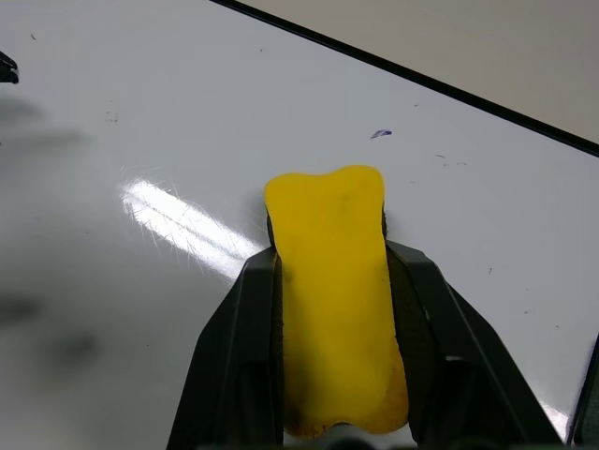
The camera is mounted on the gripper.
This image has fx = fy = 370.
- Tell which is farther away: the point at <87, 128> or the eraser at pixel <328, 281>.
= point at <87, 128>
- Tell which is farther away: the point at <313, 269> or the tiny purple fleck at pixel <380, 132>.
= tiny purple fleck at pixel <380, 132>
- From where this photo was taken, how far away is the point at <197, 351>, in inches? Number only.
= 2.6
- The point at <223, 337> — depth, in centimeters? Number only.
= 6.7
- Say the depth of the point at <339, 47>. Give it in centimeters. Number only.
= 15.1
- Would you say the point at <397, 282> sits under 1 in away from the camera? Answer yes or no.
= no
